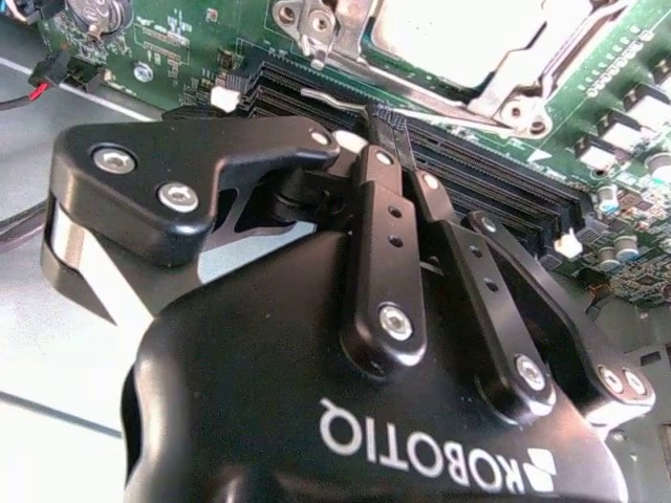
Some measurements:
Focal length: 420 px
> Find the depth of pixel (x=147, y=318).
6.1 cm or so.
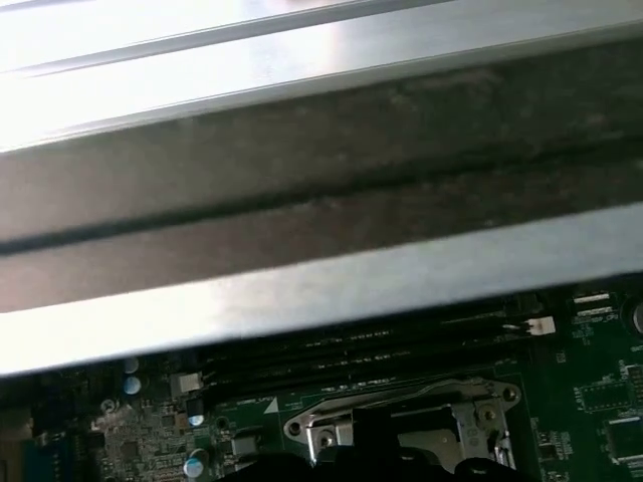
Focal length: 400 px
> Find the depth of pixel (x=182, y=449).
17.5 cm or so.
